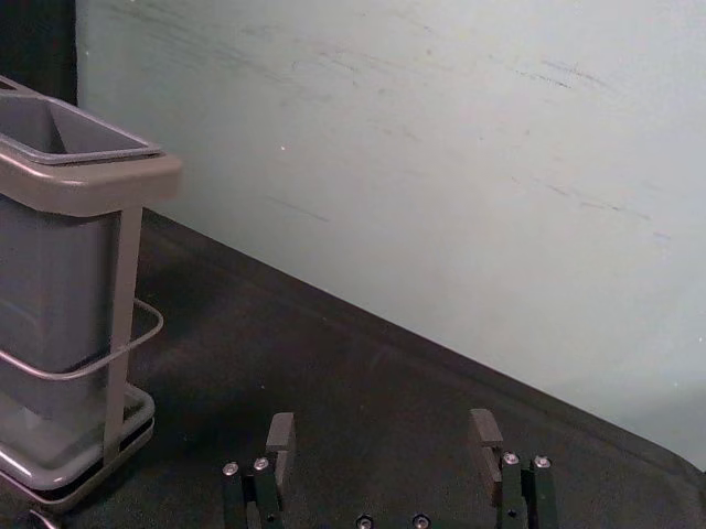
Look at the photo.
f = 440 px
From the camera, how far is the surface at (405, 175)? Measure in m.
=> Roughly 0.685 meters.
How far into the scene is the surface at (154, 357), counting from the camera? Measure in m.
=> Roughly 0.311 meters.
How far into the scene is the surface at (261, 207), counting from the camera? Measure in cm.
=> Roughly 78.4 centimeters.
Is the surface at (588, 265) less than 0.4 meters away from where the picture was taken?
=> No.
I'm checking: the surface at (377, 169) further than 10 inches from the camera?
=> Yes.
